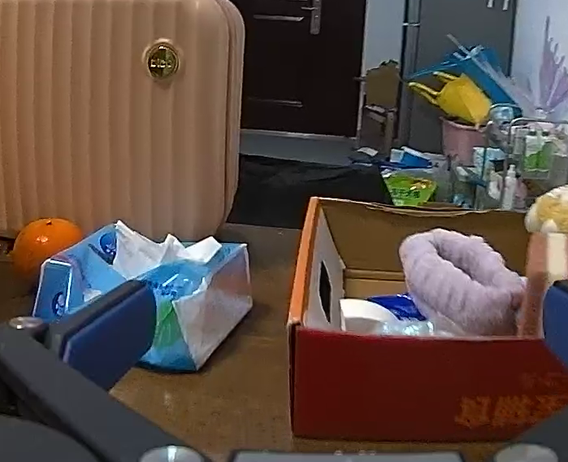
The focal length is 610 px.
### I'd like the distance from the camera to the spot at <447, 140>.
Approx. 2788 millimetres.

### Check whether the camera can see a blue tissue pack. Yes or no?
Yes.

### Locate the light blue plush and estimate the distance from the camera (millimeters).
No light blue plush in this image.

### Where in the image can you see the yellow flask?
Not visible.

